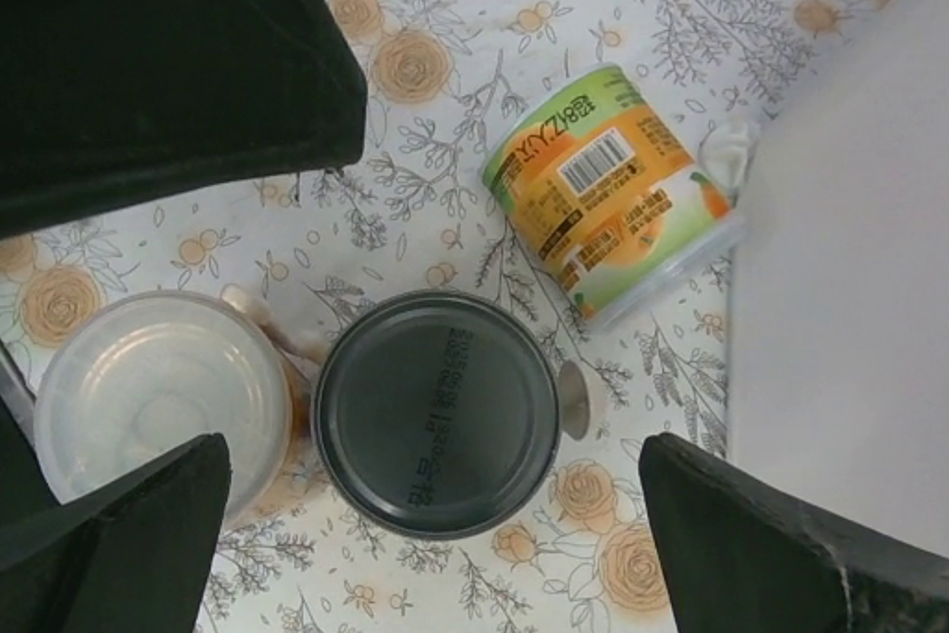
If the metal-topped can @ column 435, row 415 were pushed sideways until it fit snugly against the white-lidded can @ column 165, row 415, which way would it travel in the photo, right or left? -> left
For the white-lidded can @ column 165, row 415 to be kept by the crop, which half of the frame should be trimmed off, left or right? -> right
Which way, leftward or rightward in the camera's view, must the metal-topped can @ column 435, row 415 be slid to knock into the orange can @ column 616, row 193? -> rightward
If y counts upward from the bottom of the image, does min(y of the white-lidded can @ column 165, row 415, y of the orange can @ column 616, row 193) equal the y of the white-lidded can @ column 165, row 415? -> yes
